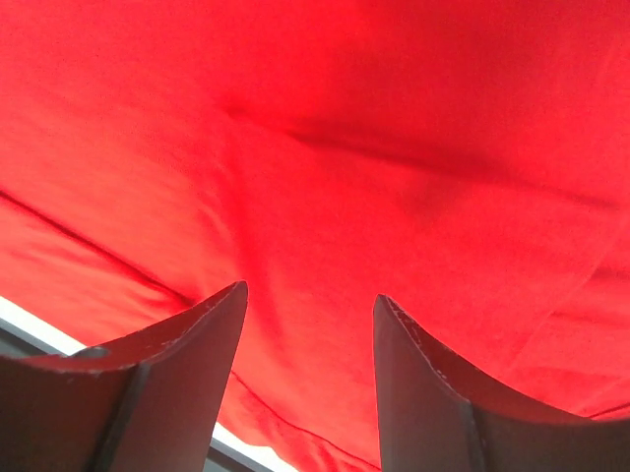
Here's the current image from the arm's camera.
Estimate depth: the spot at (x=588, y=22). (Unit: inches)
5.1 in.
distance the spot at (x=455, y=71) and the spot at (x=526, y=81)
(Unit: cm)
2.7 cm.
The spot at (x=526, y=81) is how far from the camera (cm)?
14.1 cm.
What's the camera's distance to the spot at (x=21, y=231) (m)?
0.248 m.
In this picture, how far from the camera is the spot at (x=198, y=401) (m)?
0.097 m.
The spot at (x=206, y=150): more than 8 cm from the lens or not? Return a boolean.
True
